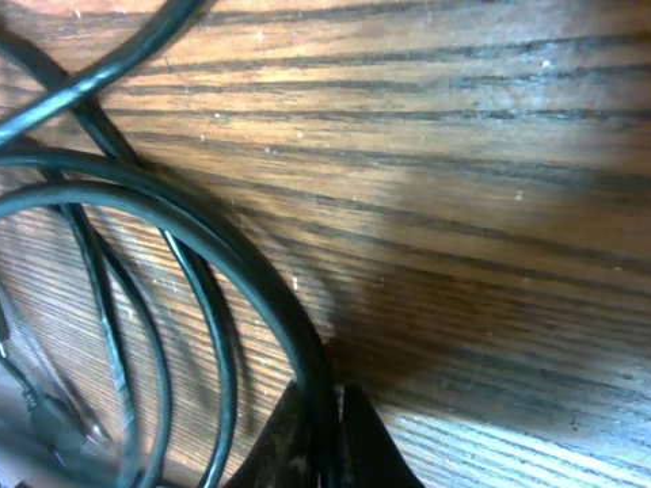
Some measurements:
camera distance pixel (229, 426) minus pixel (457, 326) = 5.3 centimeters
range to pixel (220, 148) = 8.6 centimeters
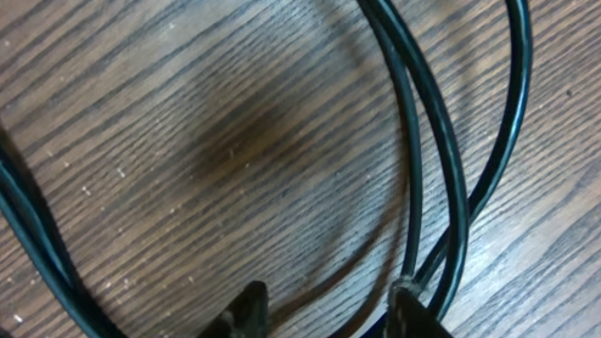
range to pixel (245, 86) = 12.4 centimeters
